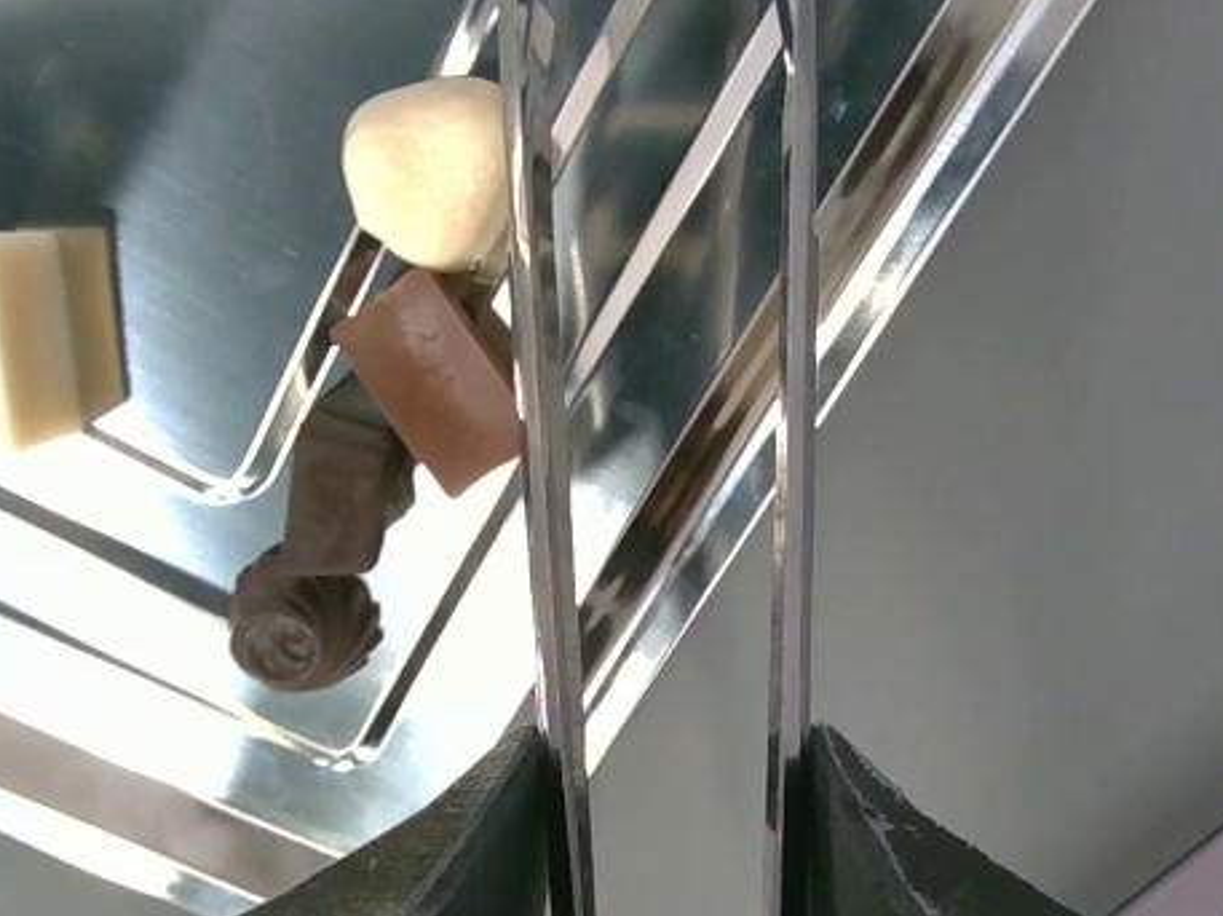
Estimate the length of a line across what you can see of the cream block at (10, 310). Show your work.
Real size ~ 3.6 cm
Edge pixels: (2, 231), (26, 447)
Size in pixels = sqrt((26 - 2)**2 + (447 - 231)**2) = 217 px
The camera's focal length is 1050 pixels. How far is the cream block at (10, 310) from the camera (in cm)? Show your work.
Depth = focal length * real size / size in pixels = 1050 * 3.6 / 217 = 17.4 cm
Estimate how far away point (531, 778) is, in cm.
12.2
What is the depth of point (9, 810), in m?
0.218
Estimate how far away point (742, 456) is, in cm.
20.4
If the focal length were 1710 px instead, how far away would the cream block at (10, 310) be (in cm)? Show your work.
Depth = focal length * real size / size in pixels = 1710 * 3.6 / 217 = 28.4 cm
